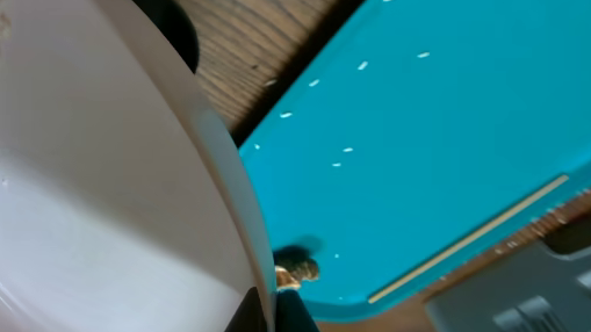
depth difference (pixel (268, 211) farther than pixel (103, 143)):
17.6 centimetres
depth difference (pixel (557, 326) farther than pixel (106, 181)):
29.7 centimetres
depth difference (pixel (367, 165) farther than pixel (100, 245)):
14.5 centimetres
range to pixel (447, 305):
49.2 centimetres
estimated 3D distance, pixel (447, 305) to pixel (100, 245):
47.5 centimetres
direct distance pixel (268, 211)–pixel (106, 181):
17.6 centimetres
est. distance pixel (557, 326) to pixel (367, 165):
31.7 centimetres
